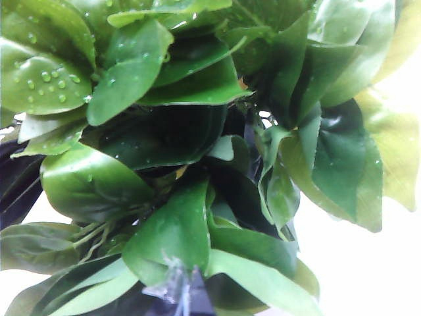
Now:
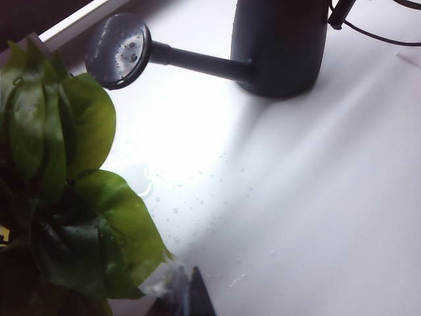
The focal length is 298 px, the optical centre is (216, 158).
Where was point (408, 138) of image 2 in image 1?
out of view
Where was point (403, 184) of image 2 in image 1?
out of view
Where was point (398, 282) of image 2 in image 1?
out of view
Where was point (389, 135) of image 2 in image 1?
out of view
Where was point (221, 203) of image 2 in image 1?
hidden
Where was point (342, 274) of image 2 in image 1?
out of view
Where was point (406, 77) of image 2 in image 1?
out of view
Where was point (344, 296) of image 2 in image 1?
out of view
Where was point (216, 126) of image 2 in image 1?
hidden
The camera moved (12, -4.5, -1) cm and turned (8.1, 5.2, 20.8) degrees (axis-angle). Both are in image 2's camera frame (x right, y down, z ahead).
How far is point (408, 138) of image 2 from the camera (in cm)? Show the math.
Same point in image 1: out of view, so can't triangulate
Depth: about 39.4 cm
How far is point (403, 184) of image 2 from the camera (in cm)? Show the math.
Same point in image 1: out of view, so can't triangulate
Depth: about 36.7 cm
